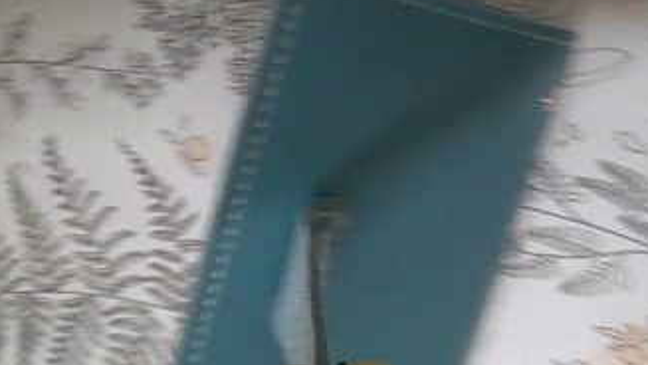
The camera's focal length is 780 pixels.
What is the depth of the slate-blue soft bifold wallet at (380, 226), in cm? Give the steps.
Real span ~ 7.8 cm
Edge pixels: (227, 179), (495, 263)
Span in the image = sqrt((495 - 227)**2 + (263 - 179)**2) = 281 px
Depth = focal length * real span / span in the image = 780 * 7.8 / 281 = 21.7 cm
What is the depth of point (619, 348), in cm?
18.5
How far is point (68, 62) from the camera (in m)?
0.246
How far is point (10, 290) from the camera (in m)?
0.263
